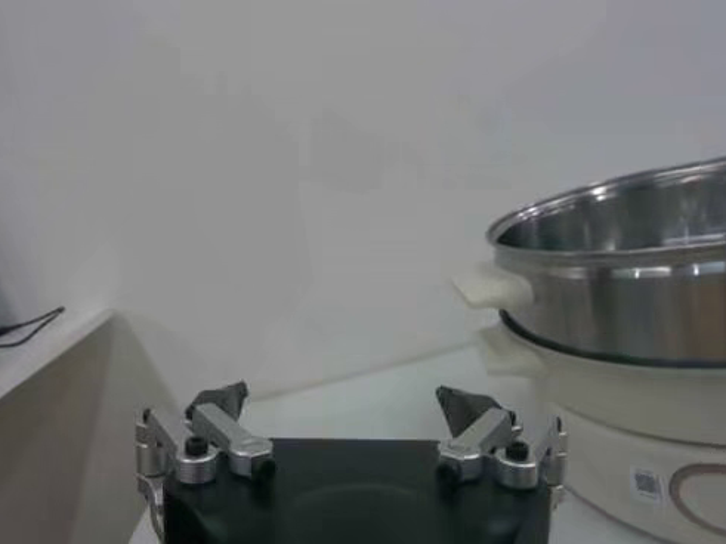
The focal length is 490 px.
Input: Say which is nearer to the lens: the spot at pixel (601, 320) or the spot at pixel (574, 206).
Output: The spot at pixel (601, 320)
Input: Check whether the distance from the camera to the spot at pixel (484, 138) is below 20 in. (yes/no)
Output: No
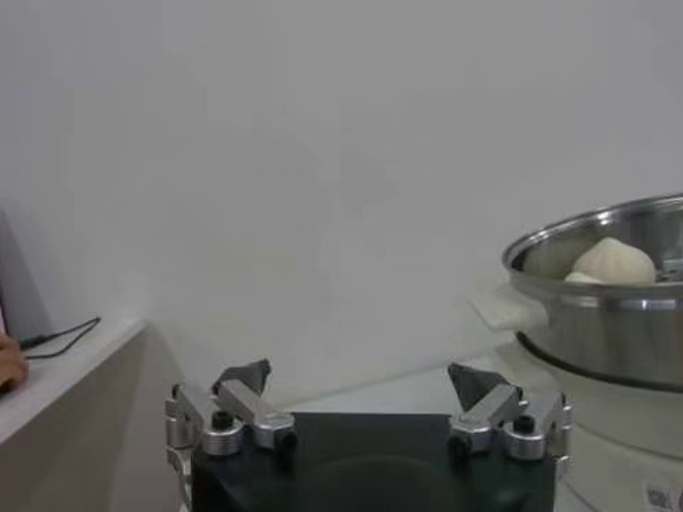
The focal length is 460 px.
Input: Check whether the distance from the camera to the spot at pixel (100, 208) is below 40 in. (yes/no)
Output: Yes
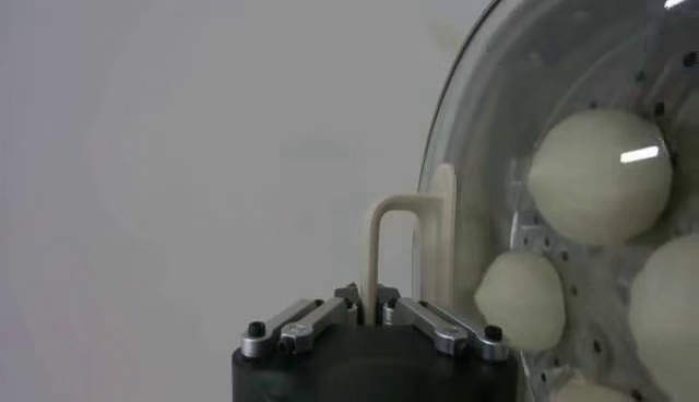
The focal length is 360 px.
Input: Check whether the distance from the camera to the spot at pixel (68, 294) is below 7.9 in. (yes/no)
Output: No
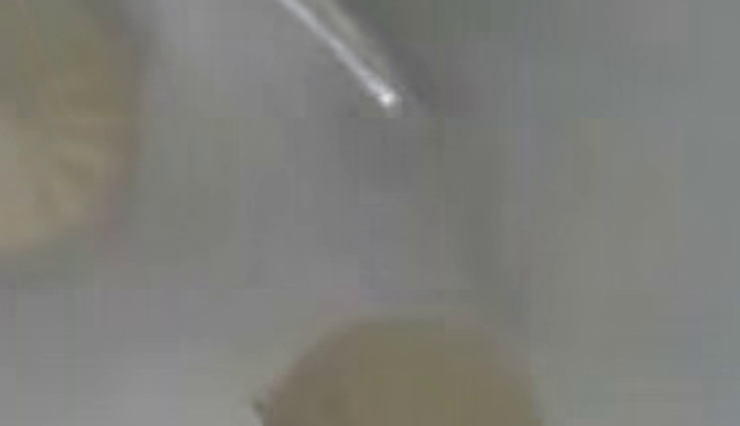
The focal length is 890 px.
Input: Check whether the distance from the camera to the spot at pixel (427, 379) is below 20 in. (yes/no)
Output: Yes
